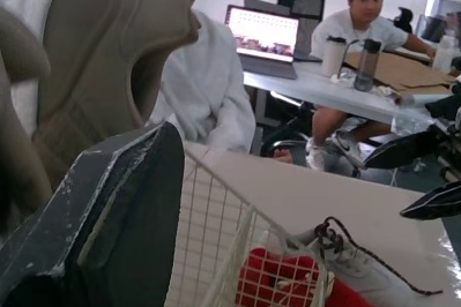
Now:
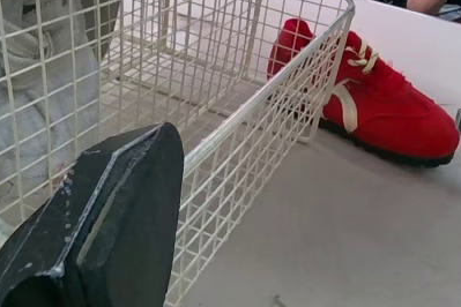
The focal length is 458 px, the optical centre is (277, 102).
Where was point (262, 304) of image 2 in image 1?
out of view
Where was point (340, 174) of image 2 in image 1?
out of view
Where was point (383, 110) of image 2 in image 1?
out of view
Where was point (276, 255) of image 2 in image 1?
out of view
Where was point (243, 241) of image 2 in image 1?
out of view
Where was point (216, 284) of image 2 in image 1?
out of view
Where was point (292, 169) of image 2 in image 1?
out of view
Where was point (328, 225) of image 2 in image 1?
out of view
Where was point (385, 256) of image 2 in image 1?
out of view
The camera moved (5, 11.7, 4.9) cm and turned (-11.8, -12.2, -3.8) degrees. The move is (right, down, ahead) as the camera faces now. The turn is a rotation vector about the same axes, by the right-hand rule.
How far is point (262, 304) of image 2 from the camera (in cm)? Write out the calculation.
Same point in image 1: out of view, so can't triangulate
Depth ≈ 21.7 cm
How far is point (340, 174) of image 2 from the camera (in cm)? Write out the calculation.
Same point in image 1: out of view, so can't triangulate
Depth ≈ 32.1 cm
